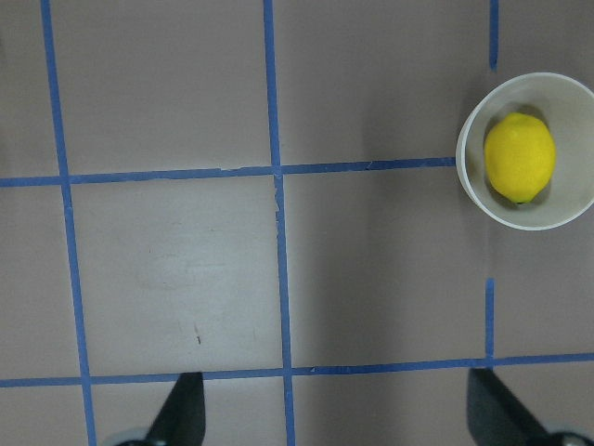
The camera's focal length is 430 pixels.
| forward end effector travel left to the bowl @ column 551, row 97 | 30 centimetres |
| wrist frame vert delta from the tool axis to the bowl @ column 551, row 97 | Up 16 centimetres |
| L/R offset from the fingertips to the bowl @ column 551, row 97 | Right 25 centimetres |
